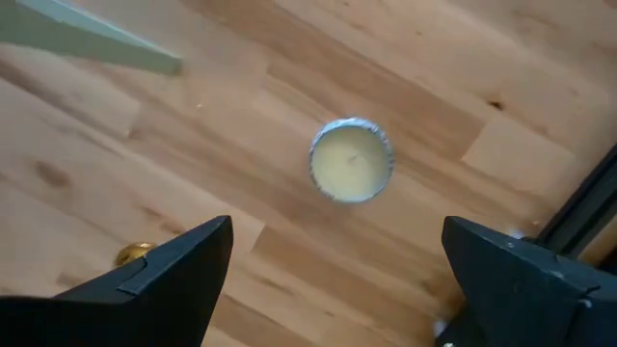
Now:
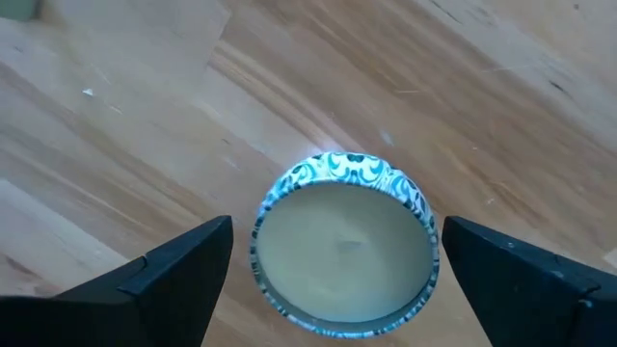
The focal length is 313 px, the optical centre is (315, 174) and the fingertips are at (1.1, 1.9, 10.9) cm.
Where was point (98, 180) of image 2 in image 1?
[204, 154]
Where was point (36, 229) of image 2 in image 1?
[167, 188]
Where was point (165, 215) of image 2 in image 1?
[242, 169]
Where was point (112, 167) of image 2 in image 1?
[211, 145]
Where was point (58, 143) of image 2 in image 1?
[182, 135]
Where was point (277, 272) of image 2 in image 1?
[322, 179]
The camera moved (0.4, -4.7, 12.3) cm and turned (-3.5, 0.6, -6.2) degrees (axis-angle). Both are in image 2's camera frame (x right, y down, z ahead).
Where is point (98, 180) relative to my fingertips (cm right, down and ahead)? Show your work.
Same point in image 1: (204, 154)
Lens distortion: small
Corrected for the turn = (204, 154) rotated by (3.5, -0.6, 6.2) degrees = (203, 122)
Shift in x = 203 − 98 = 105 px
Pixels from centre = 203 − 315 = -112 px
Depth = (focal length × move right − pixels from centre × move ahead) / shift = (313 × 0.4 − (-112) × 12.3) / 105 = (125.2 − (-1377.6)) / 105 = 1502.8 / 105 = 14.3 cm
Right of the camera = (x − centre x) × depth / focal length = (98 − 315) × 14.3 / 313 = -9.9 cm
Down from the camera = (y − centre y) × depth / focal length = (180 − 174) × 14.3 / 313 = 0.3 cm
Offset = (right, down, depth) − fingertips = (-9.9, 0.3, 14.3) − (1.1, 1.9, 10.9) = (-11.0, -1.6, 3.4) cm
Would closing now pinch that exact spot? no
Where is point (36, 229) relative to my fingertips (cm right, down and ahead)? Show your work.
Same point in image 1: (167, 188)
Lens distortion: small
Corrected for the turn = (167, 188) rotated by (3.5, -0.6, 6.2) degrees = (163, 153)
Shift in x = 163 − 36 = 127 px
Pixels from centre = 163 − 315 = -152 px
Depth = (focal length × move right − pixels from centre × move ahead) / shift = (313 × 0.4 − (-152) × 12.3) / 127 = (125.2 − (-1869.6)) / 127 = 1994.8 / 127 = 15.7 cm
Right of the camera ≈ -14.2 cm
Down from the camera ≈ 2.8 cm
Offset = (right, down, depth) − fingertips = (-14.2, 2.8, 15.7) − (1.1, 1.9, 10.9) = (-15.3, 0.9, 4.8) cm
Would closing now pinch that exact spot? no
